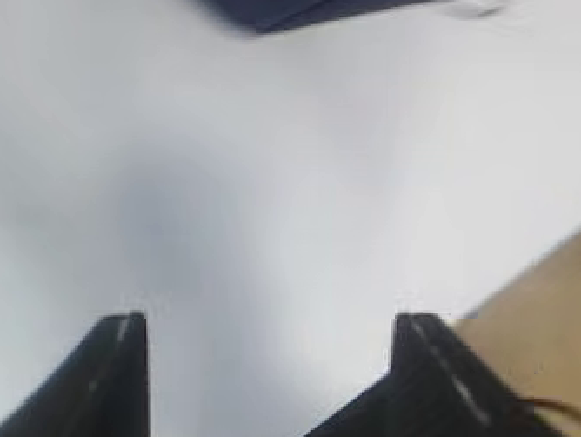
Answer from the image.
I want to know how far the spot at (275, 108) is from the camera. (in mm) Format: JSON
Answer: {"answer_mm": 338}
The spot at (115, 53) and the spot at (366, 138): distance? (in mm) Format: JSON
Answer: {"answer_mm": 111}
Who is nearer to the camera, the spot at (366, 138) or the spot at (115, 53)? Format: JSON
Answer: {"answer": "spot at (115, 53)"}
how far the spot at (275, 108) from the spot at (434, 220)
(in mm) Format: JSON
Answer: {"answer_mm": 89}
